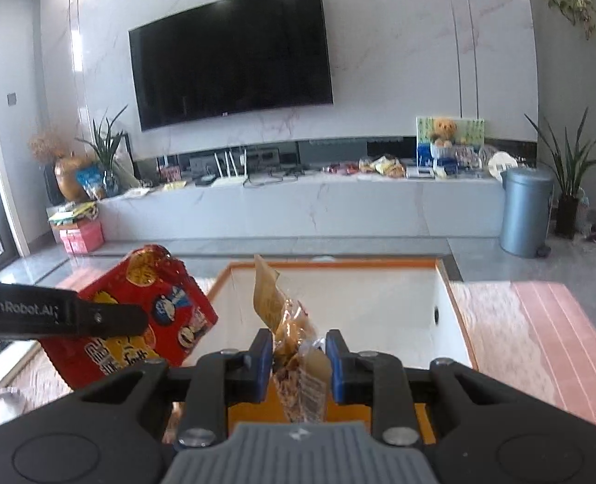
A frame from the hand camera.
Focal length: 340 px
Q: How far does the camera sit from the point at (199, 26) (m)? Reply in plain English.
A: 1.64 meters from the camera.
Q: is the camera less than 1 meter away from the point at (385, 28)
A: Nope
Q: How far is the point at (406, 115) away from the point at (301, 256) (m)? Reply in plain English.
A: About 0.94 meters, straight-line.
Q: the depth at the point at (410, 235) (m)? Reply in plain English.
A: Close to 1.74 meters.
